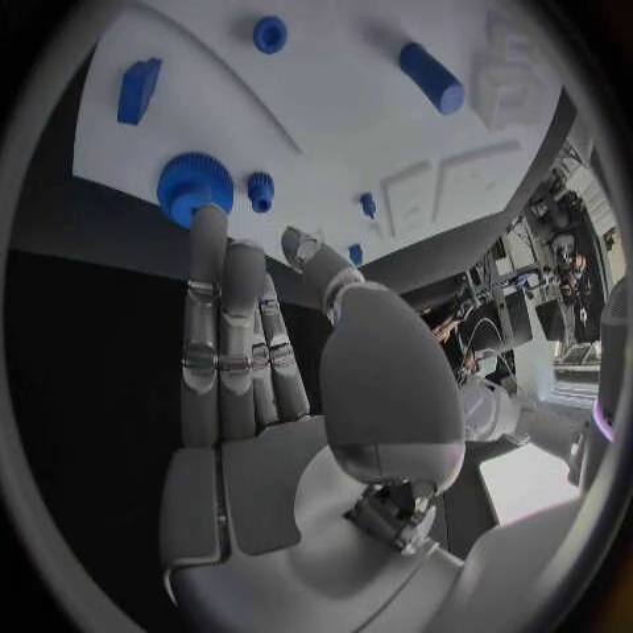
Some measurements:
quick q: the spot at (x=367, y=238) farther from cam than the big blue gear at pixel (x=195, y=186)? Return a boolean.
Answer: True
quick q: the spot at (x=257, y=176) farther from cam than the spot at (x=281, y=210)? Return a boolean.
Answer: False
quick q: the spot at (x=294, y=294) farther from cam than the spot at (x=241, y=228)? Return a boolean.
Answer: True
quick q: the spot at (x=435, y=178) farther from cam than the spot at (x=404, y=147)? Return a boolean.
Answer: True
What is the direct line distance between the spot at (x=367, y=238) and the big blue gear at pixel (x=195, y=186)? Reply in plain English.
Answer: Straight-line distance, the spot at (x=367, y=238) to the big blue gear at pixel (x=195, y=186): 216 millimeters.
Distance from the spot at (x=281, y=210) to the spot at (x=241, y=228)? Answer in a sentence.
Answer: The actual distance between the spot at (x=241, y=228) and the spot at (x=281, y=210) is close to 44 millimeters.
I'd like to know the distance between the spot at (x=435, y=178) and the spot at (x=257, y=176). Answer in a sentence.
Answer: The estimated distance from the spot at (x=257, y=176) to the spot at (x=435, y=178) is 175 millimeters.
